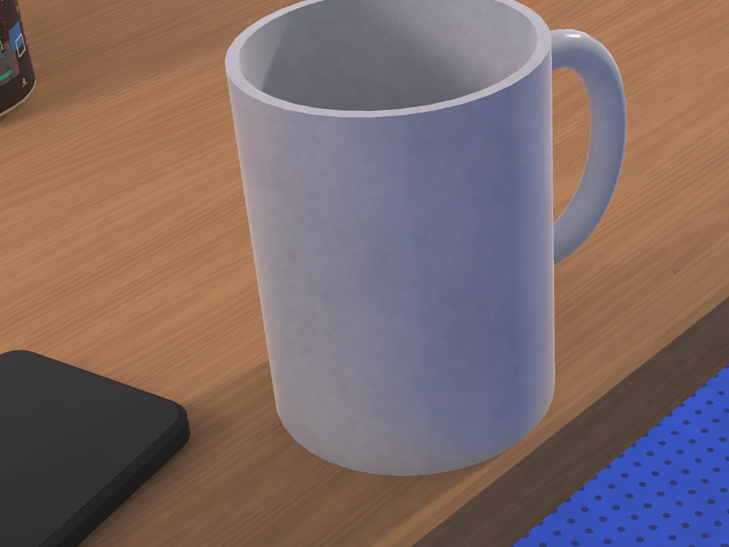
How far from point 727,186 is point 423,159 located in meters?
0.19

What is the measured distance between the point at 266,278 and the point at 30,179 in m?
0.19

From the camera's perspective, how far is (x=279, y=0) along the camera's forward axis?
2.029ft

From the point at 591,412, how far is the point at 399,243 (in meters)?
0.09

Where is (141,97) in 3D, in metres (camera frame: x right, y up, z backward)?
(-0.088, 0.070, -0.542)

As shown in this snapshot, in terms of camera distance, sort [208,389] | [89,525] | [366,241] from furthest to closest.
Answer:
[208,389] → [89,525] → [366,241]

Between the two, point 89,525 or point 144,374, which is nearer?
point 89,525

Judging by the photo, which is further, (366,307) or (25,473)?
(25,473)

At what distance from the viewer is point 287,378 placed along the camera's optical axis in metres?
0.34

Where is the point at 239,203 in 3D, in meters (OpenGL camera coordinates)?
(-0.042, 0.024, -0.463)

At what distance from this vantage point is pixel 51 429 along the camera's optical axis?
1.158 ft

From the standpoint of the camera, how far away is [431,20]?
34.9 centimetres

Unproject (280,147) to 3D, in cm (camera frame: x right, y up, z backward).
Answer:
(-1.8, 2.8, -30.0)

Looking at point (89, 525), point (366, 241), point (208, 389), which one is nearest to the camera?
point (366, 241)

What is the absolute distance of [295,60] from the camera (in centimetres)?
34.7

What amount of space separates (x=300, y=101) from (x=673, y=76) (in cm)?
21.4

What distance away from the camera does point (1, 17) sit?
51.8cm

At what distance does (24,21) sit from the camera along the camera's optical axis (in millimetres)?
623

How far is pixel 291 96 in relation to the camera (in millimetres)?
350

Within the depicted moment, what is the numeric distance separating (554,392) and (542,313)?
0.112ft

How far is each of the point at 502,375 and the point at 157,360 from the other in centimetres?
10.9

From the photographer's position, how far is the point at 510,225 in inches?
12.26

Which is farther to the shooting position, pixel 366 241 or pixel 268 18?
pixel 268 18
